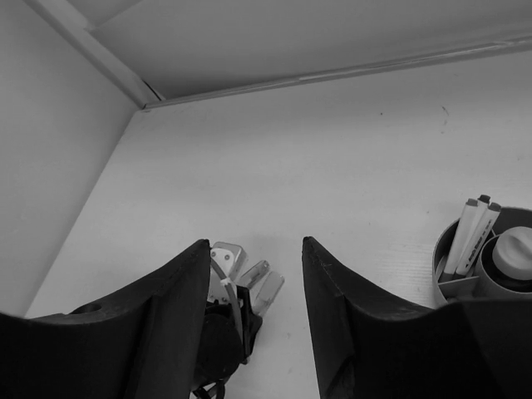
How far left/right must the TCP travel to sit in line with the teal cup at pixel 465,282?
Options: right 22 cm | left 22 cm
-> right 22 cm
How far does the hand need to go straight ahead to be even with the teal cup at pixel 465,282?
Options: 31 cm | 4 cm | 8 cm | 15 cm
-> 8 cm
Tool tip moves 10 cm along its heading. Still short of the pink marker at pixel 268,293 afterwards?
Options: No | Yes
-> Yes
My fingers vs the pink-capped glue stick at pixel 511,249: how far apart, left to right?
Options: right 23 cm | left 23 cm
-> right 23 cm
